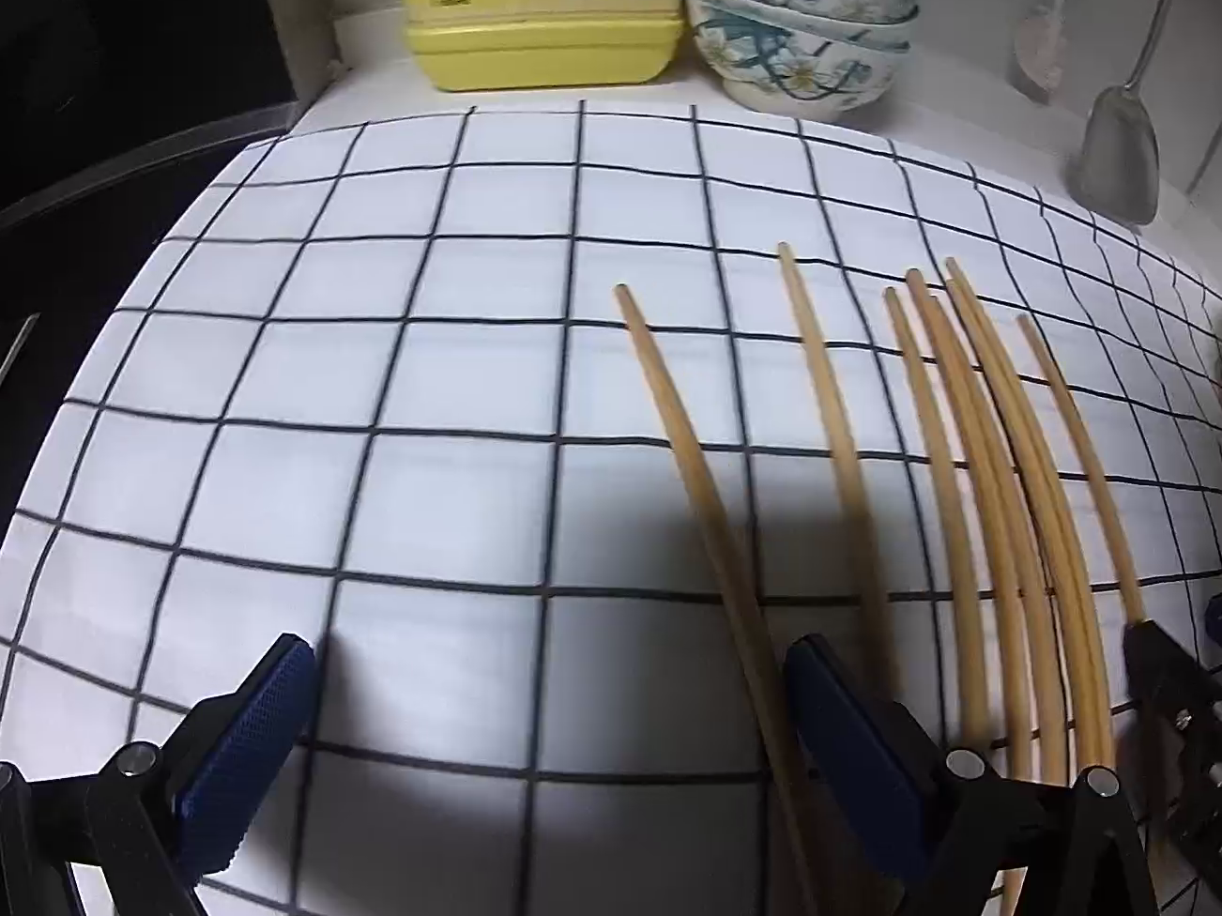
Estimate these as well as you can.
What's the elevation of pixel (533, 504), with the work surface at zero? Its height is 0.0 cm.
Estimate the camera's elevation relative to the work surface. The camera is at 11.8 cm.
